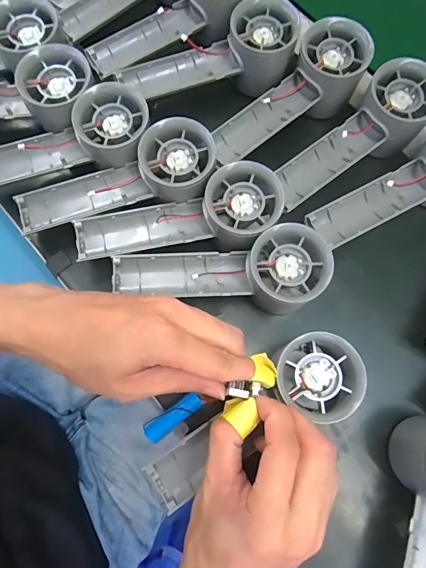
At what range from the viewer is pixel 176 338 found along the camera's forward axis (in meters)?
0.212

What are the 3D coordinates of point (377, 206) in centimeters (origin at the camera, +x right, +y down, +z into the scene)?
(13.4, -6.3, 31.5)

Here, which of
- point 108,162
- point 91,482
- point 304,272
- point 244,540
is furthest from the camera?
point 91,482

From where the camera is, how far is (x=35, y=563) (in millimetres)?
349

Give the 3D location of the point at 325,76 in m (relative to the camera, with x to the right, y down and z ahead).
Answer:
(0.092, -0.168, 0.312)

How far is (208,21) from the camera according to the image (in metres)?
0.338

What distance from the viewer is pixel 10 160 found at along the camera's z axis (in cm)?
31.8

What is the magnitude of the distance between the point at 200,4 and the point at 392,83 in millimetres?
177

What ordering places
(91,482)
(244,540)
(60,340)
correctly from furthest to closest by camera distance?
(91,482) → (60,340) → (244,540)

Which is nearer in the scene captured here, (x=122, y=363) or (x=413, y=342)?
(x=122, y=363)

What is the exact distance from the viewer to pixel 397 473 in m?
0.280

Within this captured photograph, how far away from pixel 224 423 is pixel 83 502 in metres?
0.258

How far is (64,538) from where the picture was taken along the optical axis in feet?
1.220

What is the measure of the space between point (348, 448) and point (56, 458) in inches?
11.06

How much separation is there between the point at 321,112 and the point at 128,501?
44.6 cm

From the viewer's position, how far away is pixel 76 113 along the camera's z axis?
0.974ft

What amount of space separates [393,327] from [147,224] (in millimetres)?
221

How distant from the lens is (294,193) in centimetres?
31.9

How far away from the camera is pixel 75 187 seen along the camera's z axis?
0.311 metres

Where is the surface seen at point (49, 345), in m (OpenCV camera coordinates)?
(-0.094, 0.036, 0.222)

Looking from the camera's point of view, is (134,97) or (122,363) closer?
(122,363)

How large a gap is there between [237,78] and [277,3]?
0.063m

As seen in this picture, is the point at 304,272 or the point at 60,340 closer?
the point at 60,340
